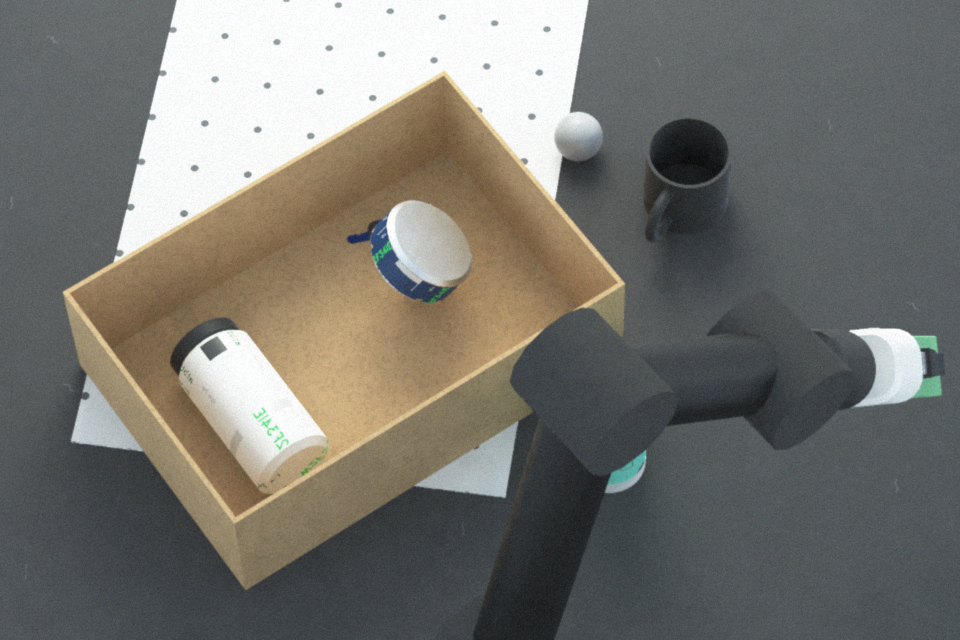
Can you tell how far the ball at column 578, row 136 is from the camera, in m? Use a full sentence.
The distance from the camera to the ball at column 578, row 136 is 2.95 metres.
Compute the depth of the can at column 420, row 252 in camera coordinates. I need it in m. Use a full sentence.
The can at column 420, row 252 lies at roughly 2.83 metres from the camera.
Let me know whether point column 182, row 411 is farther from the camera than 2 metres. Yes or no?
yes
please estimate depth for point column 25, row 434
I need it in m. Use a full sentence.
Looking through the camera, point column 25, row 434 is about 2.86 metres away.
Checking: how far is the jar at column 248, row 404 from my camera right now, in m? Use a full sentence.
The camera's distance to the jar at column 248, row 404 comes out to 2.79 metres.
